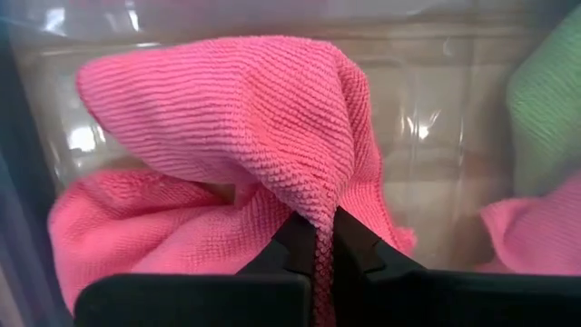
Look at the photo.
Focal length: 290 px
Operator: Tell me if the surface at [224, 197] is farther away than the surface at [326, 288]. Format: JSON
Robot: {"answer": true}
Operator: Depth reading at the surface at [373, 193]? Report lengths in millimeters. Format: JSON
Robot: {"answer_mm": 110}
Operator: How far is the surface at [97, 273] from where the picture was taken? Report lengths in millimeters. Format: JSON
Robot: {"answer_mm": 121}
